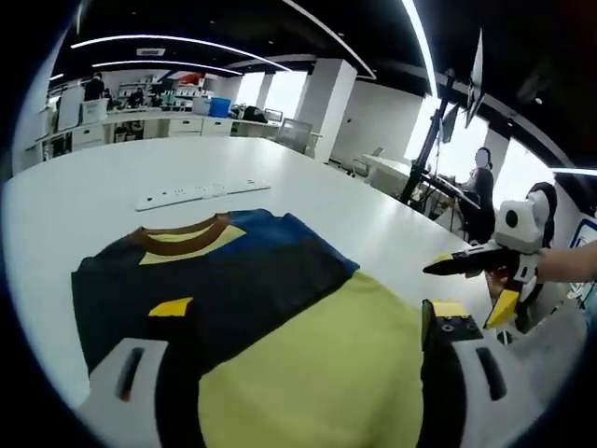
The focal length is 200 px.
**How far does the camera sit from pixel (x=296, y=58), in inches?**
Approx. 145.5 in.

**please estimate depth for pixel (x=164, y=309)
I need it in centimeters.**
Approx. 7.6 cm.

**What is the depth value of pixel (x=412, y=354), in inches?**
Approx. 5.9 in.

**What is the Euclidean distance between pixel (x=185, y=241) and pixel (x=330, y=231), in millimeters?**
Approx. 229 mm.

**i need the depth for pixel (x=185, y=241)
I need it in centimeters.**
Approx. 19.9 cm.

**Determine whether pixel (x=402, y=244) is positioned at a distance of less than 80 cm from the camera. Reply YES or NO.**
YES.

